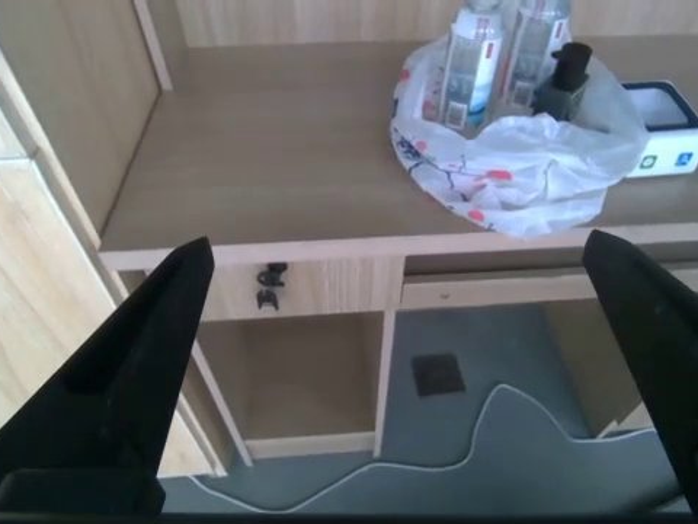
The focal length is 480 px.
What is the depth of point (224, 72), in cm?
70.6
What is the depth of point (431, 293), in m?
0.591
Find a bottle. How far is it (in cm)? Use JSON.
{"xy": [476, 37], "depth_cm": 47.8}
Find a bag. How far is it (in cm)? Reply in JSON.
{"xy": [521, 179], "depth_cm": 48.3}
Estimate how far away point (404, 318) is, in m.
1.233
